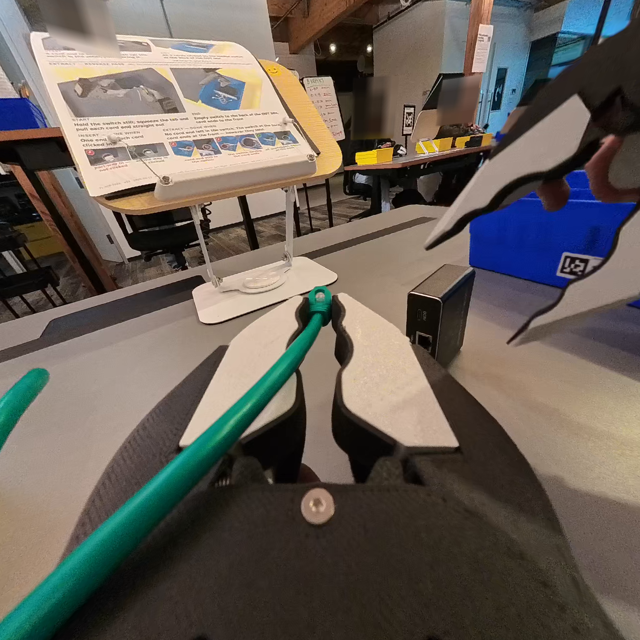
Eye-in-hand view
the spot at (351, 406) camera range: 7.2 cm
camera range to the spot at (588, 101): 12.5 cm
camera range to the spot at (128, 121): 32.7 cm
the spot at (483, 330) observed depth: 28.3 cm
